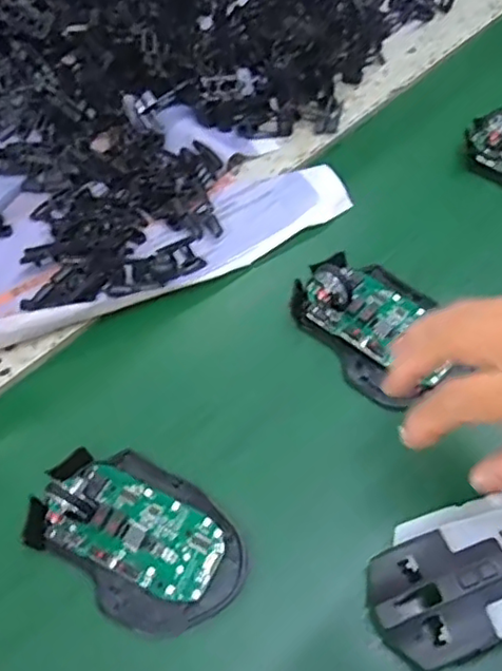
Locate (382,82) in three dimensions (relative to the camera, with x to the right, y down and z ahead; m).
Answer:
(0.102, -0.195, 0.496)

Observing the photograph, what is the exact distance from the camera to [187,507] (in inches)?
13.17

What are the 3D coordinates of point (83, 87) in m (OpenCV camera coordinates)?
(-0.129, -0.191, 0.501)

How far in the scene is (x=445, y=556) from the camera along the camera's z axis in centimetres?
29.1

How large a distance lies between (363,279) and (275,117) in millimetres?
152

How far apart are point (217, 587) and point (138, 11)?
44.0cm

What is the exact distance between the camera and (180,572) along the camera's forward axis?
0.319m

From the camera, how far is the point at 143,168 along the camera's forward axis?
0.459 metres

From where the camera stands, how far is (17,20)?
49.8 centimetres

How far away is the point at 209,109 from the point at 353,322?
0.666 feet

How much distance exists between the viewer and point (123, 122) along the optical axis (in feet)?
1.562

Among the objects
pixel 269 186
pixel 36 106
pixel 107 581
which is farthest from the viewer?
pixel 36 106

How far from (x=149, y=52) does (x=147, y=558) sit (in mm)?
356

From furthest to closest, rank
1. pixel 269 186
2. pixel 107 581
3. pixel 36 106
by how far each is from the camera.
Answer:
pixel 36 106 → pixel 269 186 → pixel 107 581

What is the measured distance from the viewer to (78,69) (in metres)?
0.502

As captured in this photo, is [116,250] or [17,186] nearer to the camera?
[116,250]

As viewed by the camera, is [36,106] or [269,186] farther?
[36,106]

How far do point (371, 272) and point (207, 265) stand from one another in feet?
0.351

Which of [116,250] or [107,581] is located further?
[116,250]

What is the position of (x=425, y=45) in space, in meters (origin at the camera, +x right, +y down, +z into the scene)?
(0.141, -0.233, 0.515)

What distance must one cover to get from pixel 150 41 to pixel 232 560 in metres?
0.375

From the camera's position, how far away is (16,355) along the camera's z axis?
39.7 centimetres

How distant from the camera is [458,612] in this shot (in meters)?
0.280
